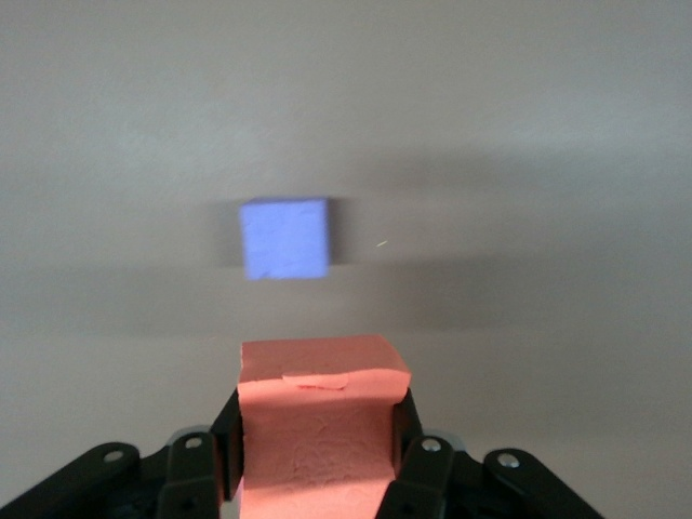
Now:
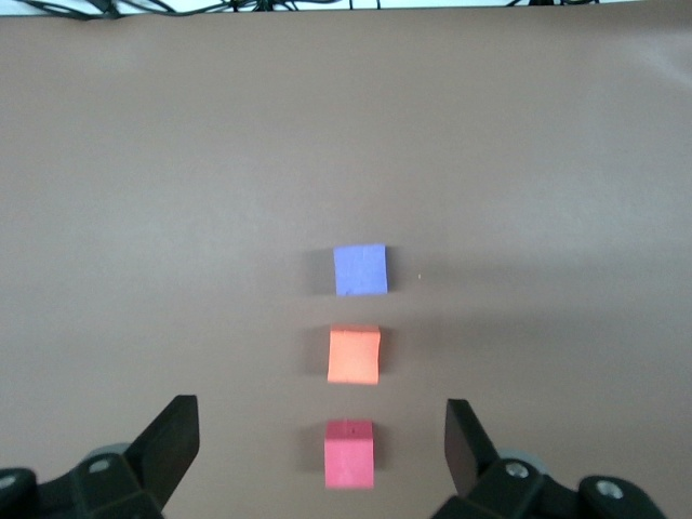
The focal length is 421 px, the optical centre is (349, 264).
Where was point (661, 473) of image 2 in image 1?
[678, 494]
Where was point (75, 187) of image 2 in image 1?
out of view
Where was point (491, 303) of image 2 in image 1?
[483, 283]
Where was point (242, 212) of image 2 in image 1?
[109, 140]
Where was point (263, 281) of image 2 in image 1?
[150, 247]
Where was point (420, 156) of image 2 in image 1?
[388, 52]
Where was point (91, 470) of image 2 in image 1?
on the gripper
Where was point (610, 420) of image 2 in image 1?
[625, 434]
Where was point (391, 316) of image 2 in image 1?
[339, 299]
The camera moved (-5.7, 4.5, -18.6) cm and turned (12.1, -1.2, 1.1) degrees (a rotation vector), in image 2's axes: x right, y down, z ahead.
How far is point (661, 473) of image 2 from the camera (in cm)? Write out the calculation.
Same point in image 1: (678, 494)
Lens distortion: small
With the camera's turn undone = (678, 494) rotated by (-12.1, 1.2, -1.1) degrees = (753, 625)
Shift in y = 625 - 473 = 152 px
Pixels from centre = 625 - 264 = 361 px
Depth = (focal length * move down - pixels from centre * move ahead) / shift = (421 * 4.5 - 361 * (-18.6)) / 152 = (1894.5 - (-6714.6)) / 152 = 8609.1 / 152 = 56.6 cm
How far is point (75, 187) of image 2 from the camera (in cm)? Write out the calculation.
Same point in image 1: out of view, so can't triangulate
Depth by eye ~ 55.9 cm
